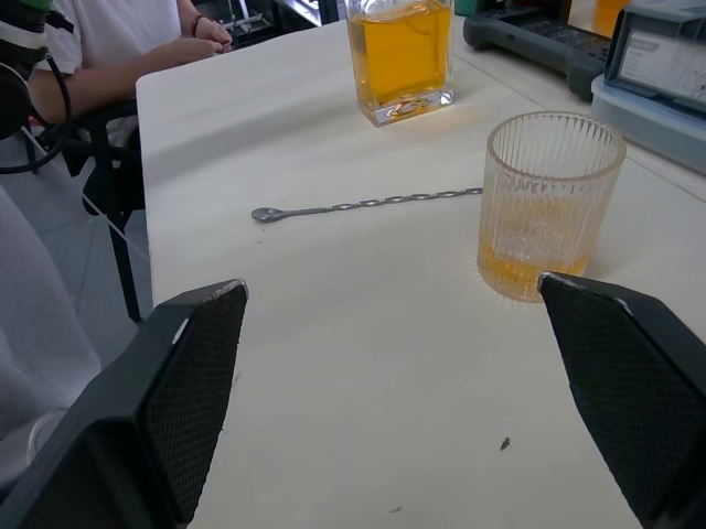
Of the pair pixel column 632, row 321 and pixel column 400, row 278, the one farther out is pixel column 400, row 278.
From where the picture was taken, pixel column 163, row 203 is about 380 mm away.
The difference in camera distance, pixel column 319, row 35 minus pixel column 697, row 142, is 313 mm.
